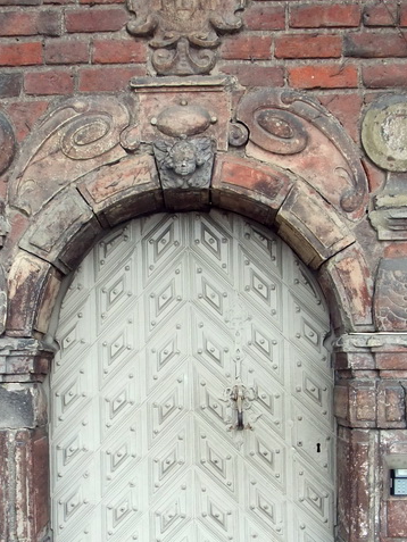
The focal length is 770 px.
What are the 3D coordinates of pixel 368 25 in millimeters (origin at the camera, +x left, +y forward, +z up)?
(-658, 3307, 964)

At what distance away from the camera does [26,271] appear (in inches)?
123

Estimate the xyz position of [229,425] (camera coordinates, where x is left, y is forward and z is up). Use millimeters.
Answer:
(-113, 3351, -683)

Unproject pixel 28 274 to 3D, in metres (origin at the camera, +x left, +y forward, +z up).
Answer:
(0.70, 3.12, -0.02)

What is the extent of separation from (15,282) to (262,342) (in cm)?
109

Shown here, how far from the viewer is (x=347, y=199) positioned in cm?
319

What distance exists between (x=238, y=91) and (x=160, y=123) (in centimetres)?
34

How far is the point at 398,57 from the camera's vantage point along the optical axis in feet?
10.8

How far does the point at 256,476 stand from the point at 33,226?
56.4 inches

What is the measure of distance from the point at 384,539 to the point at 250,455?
26.6 inches

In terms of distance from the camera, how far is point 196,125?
322cm

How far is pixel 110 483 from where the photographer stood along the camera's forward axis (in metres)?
3.32

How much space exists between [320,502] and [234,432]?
490 millimetres

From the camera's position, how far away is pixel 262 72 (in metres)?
3.27

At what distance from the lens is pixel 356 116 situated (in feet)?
10.7

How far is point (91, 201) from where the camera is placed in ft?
10.4

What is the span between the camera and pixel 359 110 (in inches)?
128

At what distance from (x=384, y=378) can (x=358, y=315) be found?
27 centimetres
